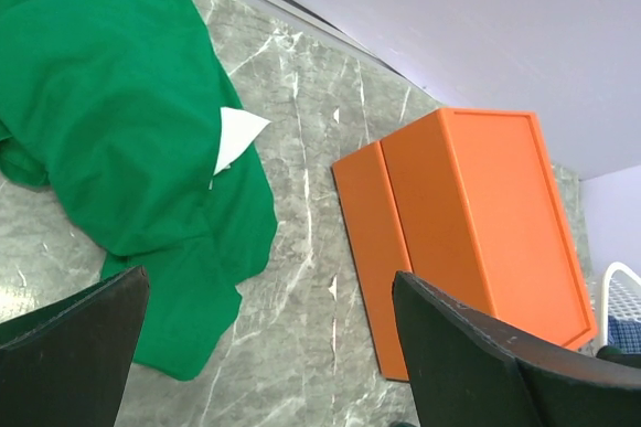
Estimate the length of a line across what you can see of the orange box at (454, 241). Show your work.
Real span ~ 21.0 cm
Opposite edges: (356, 265), (563, 216)
Span in the image = sqrt((563 - 356)**2 + (265 - 216)**2) = 213 px
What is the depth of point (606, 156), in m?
0.755
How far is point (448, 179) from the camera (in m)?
0.351
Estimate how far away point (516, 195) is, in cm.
39.1
